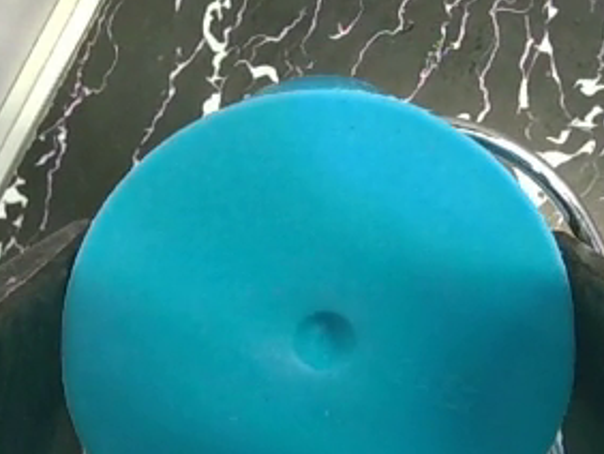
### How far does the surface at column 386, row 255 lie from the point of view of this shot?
Roughly 118 mm.

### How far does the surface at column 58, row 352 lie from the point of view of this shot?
Roughly 121 mm.

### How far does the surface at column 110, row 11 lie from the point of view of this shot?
Roughly 455 mm.

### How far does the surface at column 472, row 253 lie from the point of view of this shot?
Roughly 118 mm.

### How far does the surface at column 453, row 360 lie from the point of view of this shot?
Roughly 120 mm.

